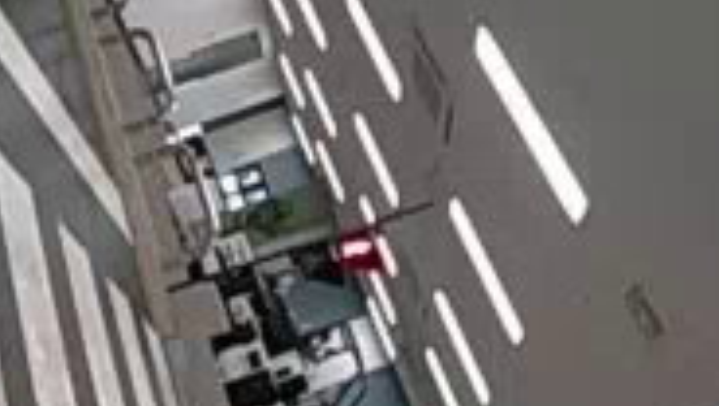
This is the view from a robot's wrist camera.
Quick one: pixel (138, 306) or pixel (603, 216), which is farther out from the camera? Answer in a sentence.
Between pixel (603, 216) and pixel (138, 306), the more distant from the lens is pixel (138, 306).
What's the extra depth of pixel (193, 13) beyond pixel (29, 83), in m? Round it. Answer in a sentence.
Along the depth axis, pixel (193, 13) lies beyond pixel (29, 83) by 3.2 meters.
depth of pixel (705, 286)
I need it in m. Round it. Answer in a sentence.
In this image, the depth of pixel (705, 286) is roughly 3.9 meters.
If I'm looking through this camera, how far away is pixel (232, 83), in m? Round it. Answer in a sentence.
The camera sees pixel (232, 83) at a depth of 8.4 meters.
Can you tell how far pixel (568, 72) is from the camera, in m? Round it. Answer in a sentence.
The estimated depth of pixel (568, 72) from the camera is 4.4 meters.
